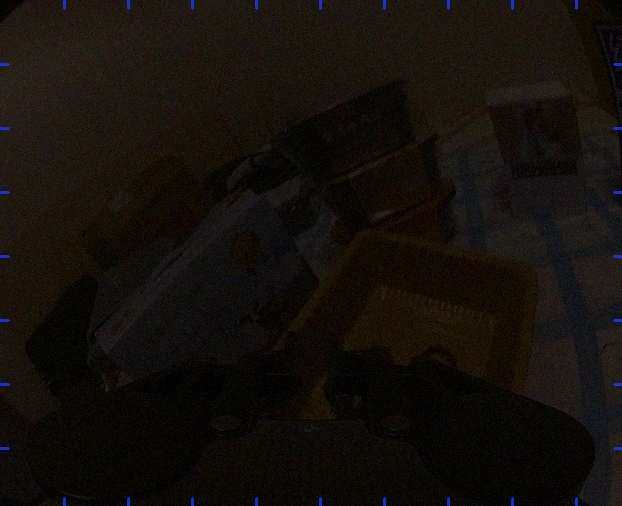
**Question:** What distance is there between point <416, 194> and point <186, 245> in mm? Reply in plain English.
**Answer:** The actual distance between point <416, 194> and point <186, 245> is close to 319 mm.

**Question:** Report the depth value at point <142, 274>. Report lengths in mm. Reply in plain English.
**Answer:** Point <142, 274> is at a depth of 445 mm.

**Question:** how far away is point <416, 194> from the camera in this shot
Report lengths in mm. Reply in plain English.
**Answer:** Looking through the camera, point <416, 194> is about 374 mm away.

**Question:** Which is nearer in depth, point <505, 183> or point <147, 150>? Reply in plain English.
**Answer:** The nearer to the camera, of point <505, 183> and point <147, 150>, is point <505, 183>.

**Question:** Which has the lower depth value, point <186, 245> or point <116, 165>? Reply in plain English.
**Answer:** For point <186, 245> versus point <116, 165>, closer to the camera is point <186, 245>.

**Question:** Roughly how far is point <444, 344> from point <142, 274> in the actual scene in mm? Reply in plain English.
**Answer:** The estimated distance from point <142, 274> to point <444, 344> is 471 mm.

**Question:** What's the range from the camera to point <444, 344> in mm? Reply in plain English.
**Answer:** Point <444, 344> appears at a camera distance of 276 mm.

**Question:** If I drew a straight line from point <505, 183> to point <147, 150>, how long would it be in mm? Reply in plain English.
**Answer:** In the real scene, point <505, 183> and point <147, 150> are separated by 1227 mm, point to point.

